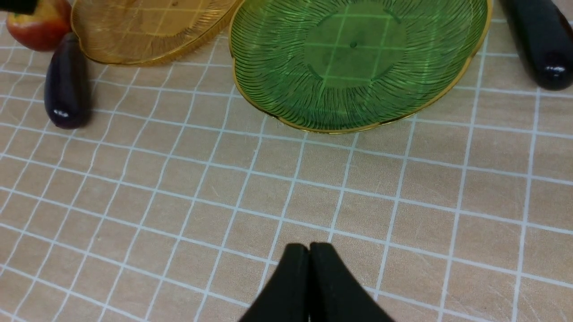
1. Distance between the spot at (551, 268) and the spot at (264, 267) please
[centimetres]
roughly 22.1 centimetres
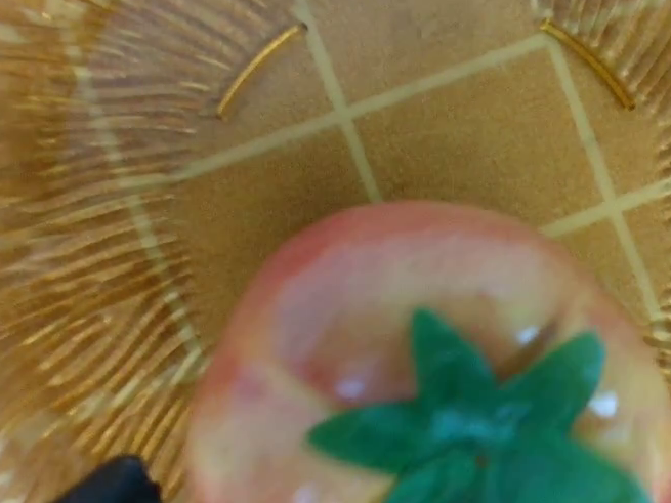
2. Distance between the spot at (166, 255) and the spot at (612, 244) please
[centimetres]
roughly 9.2 centimetres
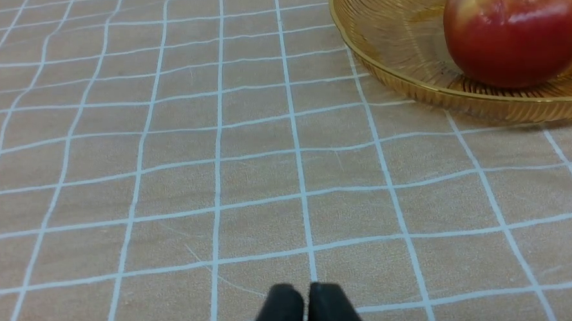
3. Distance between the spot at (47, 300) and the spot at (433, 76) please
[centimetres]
roughly 27.0 centimetres
